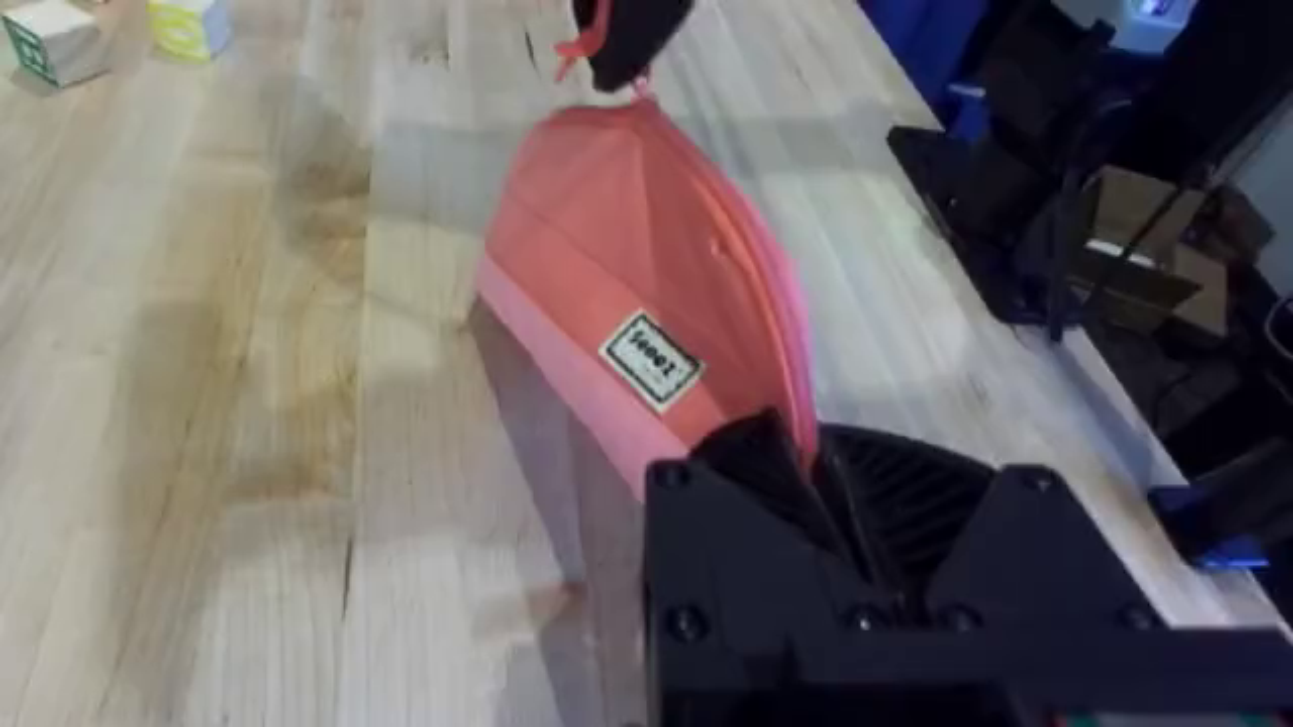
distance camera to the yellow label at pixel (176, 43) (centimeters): 42
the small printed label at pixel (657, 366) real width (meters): 0.02
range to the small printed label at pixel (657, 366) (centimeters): 22
